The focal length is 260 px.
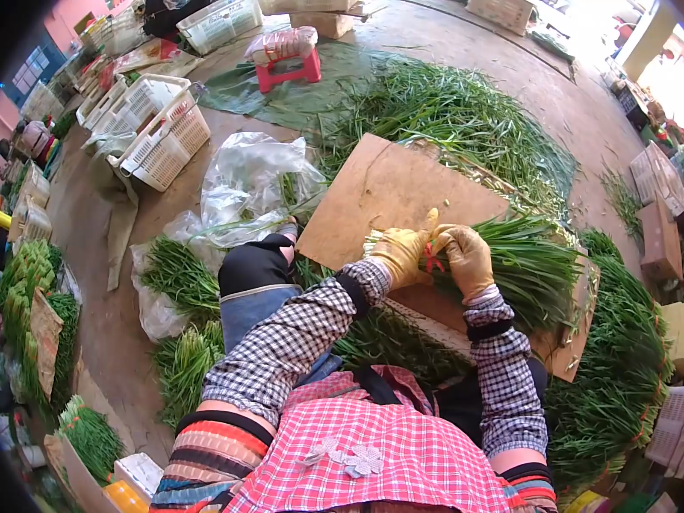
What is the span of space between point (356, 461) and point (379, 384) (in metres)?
0.204

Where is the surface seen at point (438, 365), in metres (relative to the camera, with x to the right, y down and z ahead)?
(0.321, 0.365, 0.787)

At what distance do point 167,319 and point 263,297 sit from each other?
2.329 feet

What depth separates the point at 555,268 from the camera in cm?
41.0

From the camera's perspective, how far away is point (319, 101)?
1.173m

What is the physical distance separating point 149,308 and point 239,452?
1.024m

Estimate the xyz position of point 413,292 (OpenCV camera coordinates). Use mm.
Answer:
(137, 69, 492)

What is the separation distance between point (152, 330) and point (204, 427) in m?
0.946

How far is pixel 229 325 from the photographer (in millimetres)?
424

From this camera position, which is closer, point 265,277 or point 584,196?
point 265,277

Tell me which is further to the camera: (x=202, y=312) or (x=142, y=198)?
(x=142, y=198)

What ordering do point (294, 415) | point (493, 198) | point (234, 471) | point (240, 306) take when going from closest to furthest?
point (234, 471)
point (294, 415)
point (240, 306)
point (493, 198)

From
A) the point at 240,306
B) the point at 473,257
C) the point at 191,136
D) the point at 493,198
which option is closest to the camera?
the point at 473,257

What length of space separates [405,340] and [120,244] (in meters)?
1.386

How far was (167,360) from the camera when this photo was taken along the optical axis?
90.4 cm

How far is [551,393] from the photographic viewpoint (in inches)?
23.96

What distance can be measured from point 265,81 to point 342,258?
1256 mm

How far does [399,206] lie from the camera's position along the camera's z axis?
1.766ft

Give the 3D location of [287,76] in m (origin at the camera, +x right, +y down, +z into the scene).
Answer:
(-0.321, -1.009, 1.195)

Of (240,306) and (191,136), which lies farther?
(191,136)

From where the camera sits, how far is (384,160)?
1.897 ft

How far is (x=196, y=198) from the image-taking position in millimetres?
1051

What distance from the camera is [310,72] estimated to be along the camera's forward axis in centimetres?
119.3
